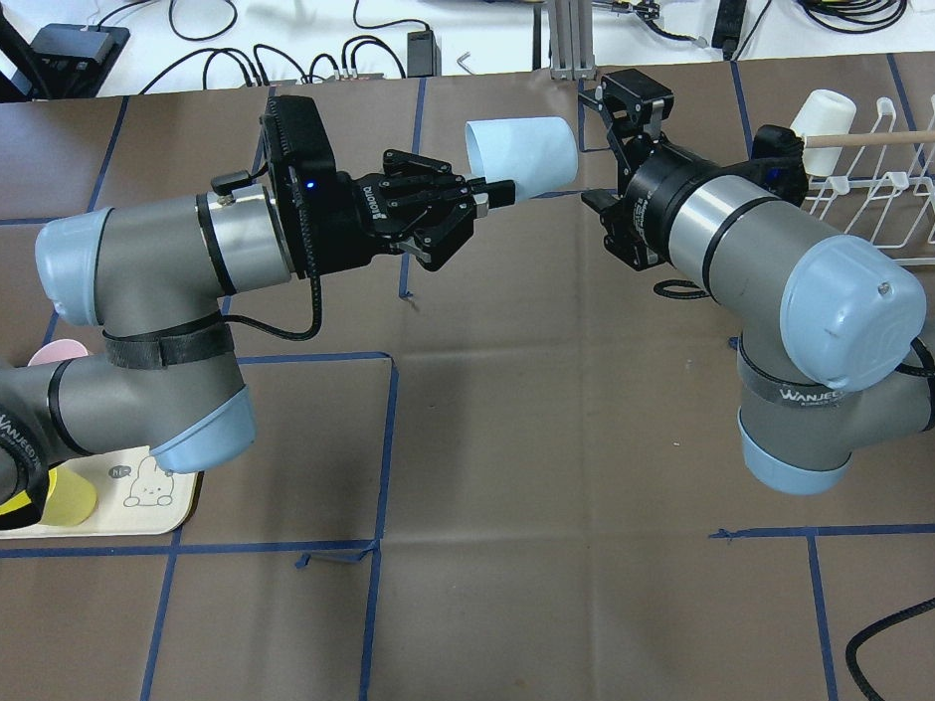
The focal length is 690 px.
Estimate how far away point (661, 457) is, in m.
0.822
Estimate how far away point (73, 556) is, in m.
0.808
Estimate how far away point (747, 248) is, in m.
0.404
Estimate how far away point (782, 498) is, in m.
0.795
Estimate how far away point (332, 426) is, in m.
0.864
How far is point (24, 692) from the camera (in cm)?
74.8
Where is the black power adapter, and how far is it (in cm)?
(423, 53), 120.7 cm
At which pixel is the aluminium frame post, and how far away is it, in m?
(572, 58), 1.034 m
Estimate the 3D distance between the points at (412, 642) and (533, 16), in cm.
104.7
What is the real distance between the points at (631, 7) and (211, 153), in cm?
73.9
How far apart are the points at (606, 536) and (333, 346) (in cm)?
42.8
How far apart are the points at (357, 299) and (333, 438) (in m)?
0.194
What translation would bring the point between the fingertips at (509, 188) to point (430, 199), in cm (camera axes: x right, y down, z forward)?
-5.8, 1.9, -4.4
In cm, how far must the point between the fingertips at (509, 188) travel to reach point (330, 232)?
15.5
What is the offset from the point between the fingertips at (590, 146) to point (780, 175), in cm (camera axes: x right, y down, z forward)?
13.3, 5.2, -10.2
